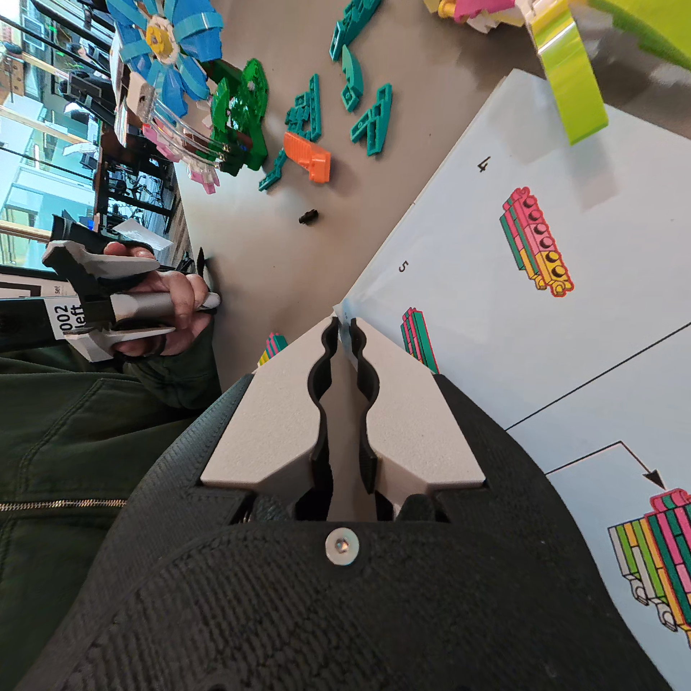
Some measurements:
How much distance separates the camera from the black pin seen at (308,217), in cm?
About 19.3 centimeters from the camera.
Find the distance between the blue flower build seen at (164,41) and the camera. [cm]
Its depth is about 24.3 centimeters.
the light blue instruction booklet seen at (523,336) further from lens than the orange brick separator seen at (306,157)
no
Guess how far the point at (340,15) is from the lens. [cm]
Roughly 19.0 centimeters from the viewpoint.
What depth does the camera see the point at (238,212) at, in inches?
Somewhere near 11.7 inches.
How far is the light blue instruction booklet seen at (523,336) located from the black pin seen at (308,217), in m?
Roughly 0.152 meters.
